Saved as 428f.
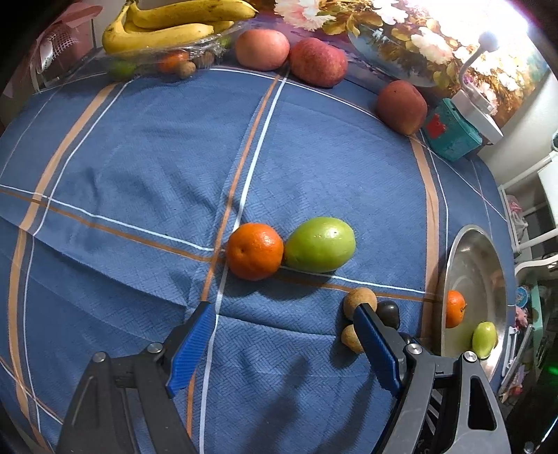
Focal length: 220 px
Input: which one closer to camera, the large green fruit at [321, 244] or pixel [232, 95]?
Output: The large green fruit at [321, 244].
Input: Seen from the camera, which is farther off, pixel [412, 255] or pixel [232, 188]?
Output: Pixel [412, 255].
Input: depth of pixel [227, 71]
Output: Around 7.7 inches.
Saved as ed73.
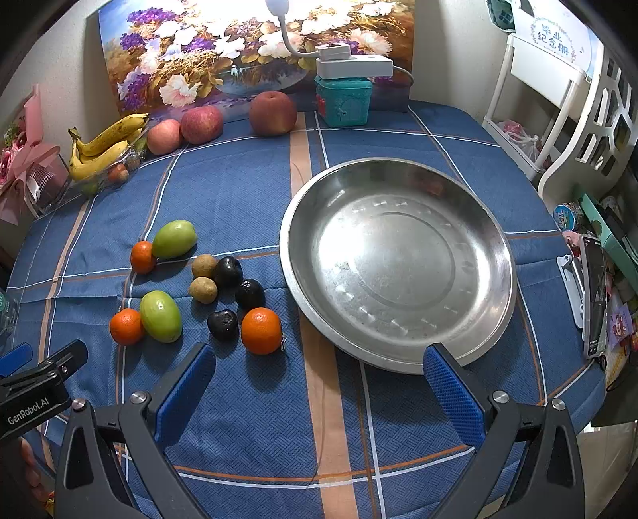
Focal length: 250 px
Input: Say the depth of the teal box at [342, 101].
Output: Around 12.1 inches.
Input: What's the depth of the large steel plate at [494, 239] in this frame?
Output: Around 8.3 inches.
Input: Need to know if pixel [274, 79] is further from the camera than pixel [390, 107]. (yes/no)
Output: No.
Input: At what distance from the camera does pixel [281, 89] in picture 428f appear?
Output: Around 8.0 inches.
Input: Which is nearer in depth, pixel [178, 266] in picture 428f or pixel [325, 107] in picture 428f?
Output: Pixel [178, 266] in picture 428f.
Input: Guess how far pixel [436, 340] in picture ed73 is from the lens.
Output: Around 7.4 inches.
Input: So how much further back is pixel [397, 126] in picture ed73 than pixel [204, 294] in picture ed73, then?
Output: Around 6.1 inches.
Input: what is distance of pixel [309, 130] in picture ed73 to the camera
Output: Around 13.4 inches.
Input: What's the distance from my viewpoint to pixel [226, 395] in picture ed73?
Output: Around 6.9 inches.
